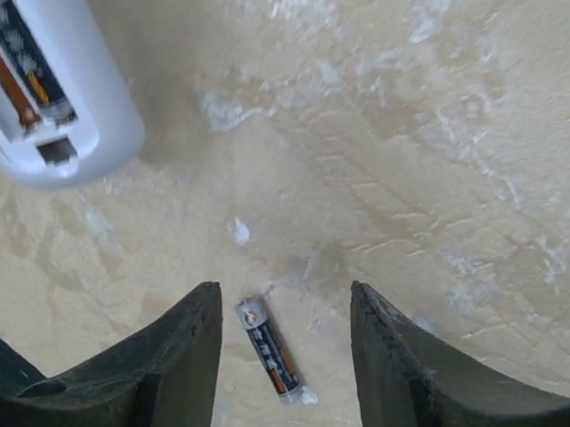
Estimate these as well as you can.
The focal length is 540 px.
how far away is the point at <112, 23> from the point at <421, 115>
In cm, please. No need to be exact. Roughly 12 cm.
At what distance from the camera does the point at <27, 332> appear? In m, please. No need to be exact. I'd estimate 0.23 m.
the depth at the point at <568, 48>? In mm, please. I'd estimate 175 mm.
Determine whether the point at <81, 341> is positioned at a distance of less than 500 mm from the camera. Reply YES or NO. YES.
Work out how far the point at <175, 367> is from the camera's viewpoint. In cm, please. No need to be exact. It's roughly 9 cm from the lens.
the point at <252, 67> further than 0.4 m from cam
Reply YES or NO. NO.
